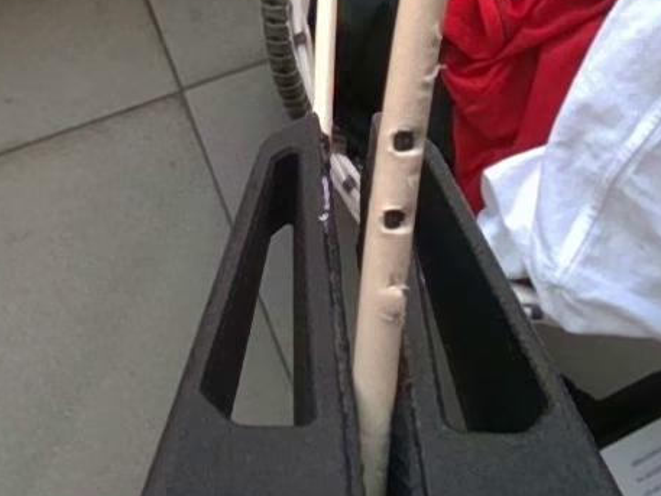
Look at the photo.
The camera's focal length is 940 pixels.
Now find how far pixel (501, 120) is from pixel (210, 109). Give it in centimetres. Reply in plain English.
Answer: Between pixel (210, 109) and pixel (501, 120), the distance is 35.5 cm.
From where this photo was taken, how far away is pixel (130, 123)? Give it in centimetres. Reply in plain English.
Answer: From where the picture was taken, pixel (130, 123) is about 78.1 cm away.
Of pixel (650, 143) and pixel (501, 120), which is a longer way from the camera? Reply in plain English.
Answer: Of pixel (650, 143) and pixel (501, 120), the more distant from the viewpoint is pixel (501, 120).
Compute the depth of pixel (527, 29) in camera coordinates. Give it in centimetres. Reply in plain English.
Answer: The camera sees pixel (527, 29) at a depth of 49.6 cm.
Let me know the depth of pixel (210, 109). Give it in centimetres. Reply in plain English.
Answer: The camera depth at pixel (210, 109) is 79.9 cm.
